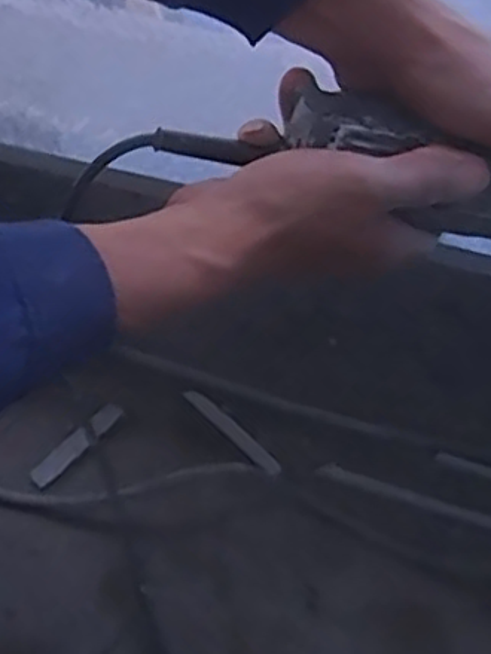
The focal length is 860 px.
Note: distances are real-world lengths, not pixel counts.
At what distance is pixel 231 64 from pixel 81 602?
377 mm

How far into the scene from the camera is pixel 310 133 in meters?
0.40

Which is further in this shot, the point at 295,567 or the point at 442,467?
the point at 442,467

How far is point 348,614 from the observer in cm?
59.4

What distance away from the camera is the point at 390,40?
0.38 meters

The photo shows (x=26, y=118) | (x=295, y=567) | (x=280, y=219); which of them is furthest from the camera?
(x=295, y=567)

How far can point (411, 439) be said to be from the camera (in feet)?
2.24

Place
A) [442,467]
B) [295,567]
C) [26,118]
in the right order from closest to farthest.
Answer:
[26,118] → [295,567] → [442,467]

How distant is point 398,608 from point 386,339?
229mm

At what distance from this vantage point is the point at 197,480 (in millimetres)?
625

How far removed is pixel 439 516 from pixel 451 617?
70 millimetres

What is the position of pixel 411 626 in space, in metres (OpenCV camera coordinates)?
(0.107, 0.191, 0.592)

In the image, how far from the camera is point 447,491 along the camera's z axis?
0.66 meters

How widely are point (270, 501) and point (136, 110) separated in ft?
0.94

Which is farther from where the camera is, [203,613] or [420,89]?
[203,613]

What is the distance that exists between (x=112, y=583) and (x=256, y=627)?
97 mm

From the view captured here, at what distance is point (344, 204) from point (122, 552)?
0.32 m

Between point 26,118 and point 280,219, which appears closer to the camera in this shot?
point 280,219

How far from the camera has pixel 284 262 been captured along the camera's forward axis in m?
0.38

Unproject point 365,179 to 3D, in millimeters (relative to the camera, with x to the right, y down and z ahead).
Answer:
(52, -65, 371)

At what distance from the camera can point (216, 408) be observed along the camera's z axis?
0.68 metres

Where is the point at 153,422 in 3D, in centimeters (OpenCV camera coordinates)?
(-6.9, 7.0, 66.7)

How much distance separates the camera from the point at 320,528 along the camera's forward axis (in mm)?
622
